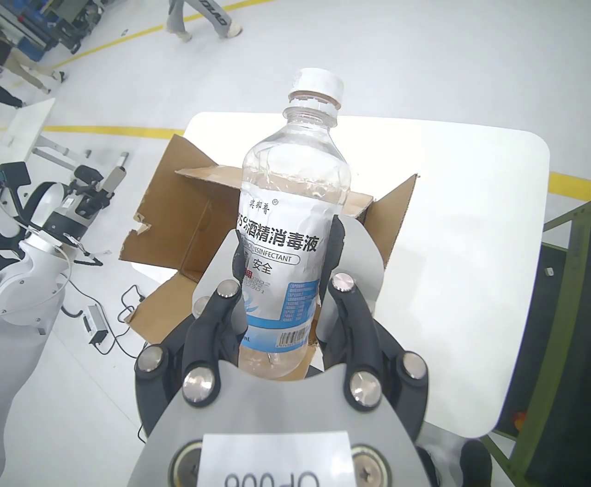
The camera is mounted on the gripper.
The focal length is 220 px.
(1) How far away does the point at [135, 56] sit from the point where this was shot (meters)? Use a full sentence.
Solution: The distance between the lens and the point at [135, 56] is 2.39 meters.
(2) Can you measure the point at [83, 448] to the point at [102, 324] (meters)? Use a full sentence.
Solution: The Euclidean distance from the point at [83, 448] to the point at [102, 324] measures 0.85 meters.
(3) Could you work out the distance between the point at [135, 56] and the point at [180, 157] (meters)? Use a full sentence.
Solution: The straight-line distance between the point at [135, 56] and the point at [180, 157] is 3.23 meters.
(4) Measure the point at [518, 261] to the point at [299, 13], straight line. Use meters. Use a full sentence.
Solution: The 3D distance between the point at [518, 261] and the point at [299, 13] comes to 2.21 meters.
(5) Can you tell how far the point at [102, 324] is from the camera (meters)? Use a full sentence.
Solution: The depth of the point at [102, 324] is 1.56 meters.
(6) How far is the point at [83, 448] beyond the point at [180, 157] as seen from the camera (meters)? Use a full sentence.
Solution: With the point at [180, 157] set to zero depth, the point at [83, 448] sits at 1.01 meters.
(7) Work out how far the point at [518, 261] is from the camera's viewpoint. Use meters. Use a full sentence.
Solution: The camera is separated from the point at [518, 261] by 0.36 meters.
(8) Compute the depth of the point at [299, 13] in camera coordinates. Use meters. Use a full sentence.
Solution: The point at [299, 13] sits 1.59 meters from the camera.
